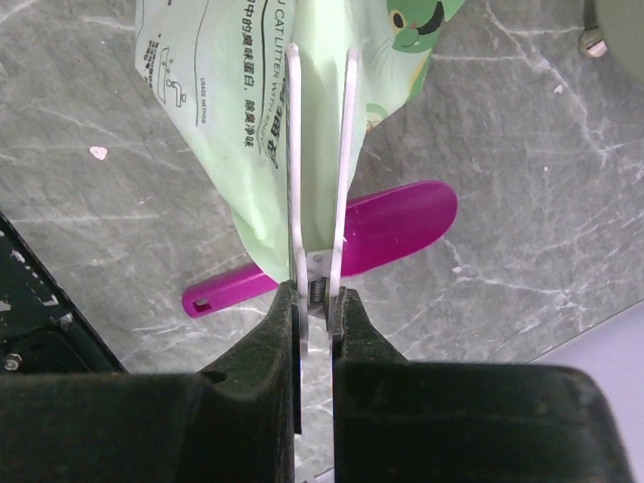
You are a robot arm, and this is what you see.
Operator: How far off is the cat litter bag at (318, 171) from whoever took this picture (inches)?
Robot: 6
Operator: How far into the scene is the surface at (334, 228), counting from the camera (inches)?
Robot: 6
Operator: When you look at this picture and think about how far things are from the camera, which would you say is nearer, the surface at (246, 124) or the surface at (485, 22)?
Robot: surface at (246, 124)
